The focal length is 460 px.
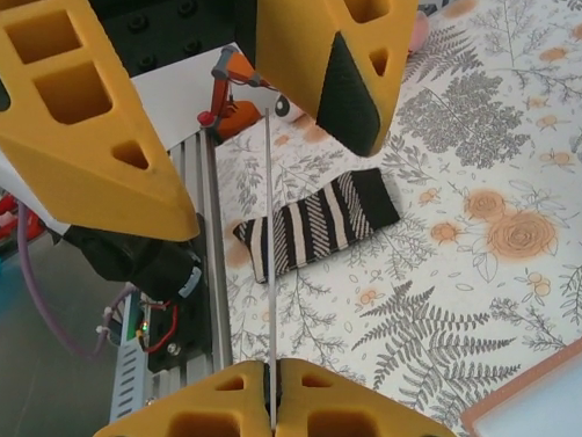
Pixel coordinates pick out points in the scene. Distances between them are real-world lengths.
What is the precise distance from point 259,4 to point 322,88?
3.6 centimetres

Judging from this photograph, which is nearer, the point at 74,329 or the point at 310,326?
the point at 310,326

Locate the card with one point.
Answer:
(271, 254)

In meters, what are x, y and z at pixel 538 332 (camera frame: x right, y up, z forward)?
(0.157, -0.072, 0.296)

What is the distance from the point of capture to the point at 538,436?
0.25 metres

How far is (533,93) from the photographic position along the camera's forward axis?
42.7 cm

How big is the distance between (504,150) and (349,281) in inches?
6.95

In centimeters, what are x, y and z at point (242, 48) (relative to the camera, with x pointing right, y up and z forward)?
(-1.6, 5.7, 15.2)

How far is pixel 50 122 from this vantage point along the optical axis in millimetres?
76

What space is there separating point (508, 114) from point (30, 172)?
1.427 ft

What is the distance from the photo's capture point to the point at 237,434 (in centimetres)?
6.7

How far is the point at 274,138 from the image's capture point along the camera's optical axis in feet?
1.99

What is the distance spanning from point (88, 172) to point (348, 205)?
1.207 feet

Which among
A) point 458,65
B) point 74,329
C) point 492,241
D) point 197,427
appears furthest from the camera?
point 74,329

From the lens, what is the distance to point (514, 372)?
0.29 m

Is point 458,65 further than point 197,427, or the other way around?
point 458,65

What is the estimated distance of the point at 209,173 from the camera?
63.1cm

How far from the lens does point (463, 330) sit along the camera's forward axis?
12.58 inches
